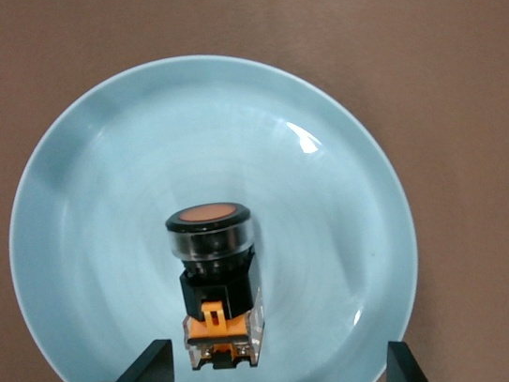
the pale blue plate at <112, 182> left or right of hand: Left.
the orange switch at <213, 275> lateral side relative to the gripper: Left.
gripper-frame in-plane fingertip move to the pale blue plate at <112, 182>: 8.1 cm to the left; 8.1 cm up.
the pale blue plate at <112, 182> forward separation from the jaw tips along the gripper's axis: 1.7 cm.
